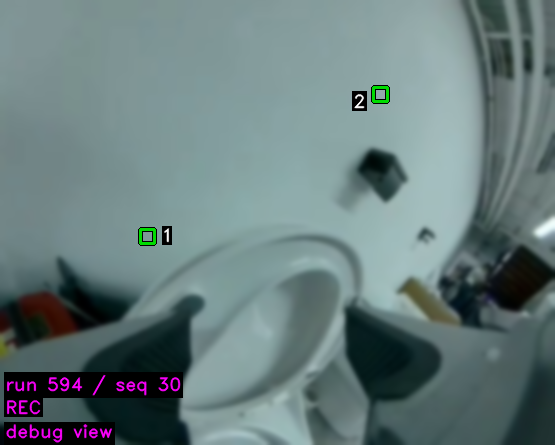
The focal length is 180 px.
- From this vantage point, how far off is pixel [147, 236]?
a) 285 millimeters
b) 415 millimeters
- b
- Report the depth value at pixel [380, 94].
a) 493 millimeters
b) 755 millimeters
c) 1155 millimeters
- a
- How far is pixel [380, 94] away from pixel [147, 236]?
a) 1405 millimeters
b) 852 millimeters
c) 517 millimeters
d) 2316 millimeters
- b
